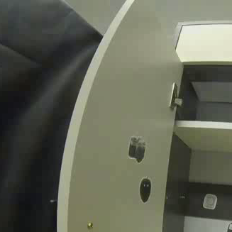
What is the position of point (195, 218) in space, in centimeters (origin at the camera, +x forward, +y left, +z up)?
(54.9, -21.1, -33.0)

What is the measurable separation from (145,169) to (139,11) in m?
0.250

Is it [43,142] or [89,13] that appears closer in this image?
[43,142]

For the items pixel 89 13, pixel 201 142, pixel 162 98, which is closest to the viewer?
pixel 162 98

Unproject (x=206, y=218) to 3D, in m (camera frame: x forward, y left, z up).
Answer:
(0.534, -0.240, -0.324)

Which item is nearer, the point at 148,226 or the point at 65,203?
the point at 65,203

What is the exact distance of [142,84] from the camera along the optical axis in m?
0.308

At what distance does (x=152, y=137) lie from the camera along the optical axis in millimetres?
339

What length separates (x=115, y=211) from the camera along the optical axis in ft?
0.781

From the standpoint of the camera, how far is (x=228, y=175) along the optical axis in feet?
1.804

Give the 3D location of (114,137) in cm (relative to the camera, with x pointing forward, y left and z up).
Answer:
(25.1, 0.2, -2.6)

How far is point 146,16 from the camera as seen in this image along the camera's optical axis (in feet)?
1.004

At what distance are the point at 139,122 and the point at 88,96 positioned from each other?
11.3cm

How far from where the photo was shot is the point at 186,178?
1.891 ft

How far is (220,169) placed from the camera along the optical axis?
568 mm

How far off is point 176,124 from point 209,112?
0.267 meters

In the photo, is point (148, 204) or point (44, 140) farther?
point (44, 140)

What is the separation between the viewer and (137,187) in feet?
0.946

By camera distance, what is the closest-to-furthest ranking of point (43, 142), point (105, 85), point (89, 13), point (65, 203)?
point (65, 203) < point (105, 85) < point (43, 142) < point (89, 13)

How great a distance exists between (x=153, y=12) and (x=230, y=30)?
0.820 ft

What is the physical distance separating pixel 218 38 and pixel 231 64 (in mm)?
89

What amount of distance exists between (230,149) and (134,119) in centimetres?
38.9

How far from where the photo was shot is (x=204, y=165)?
0.594 m
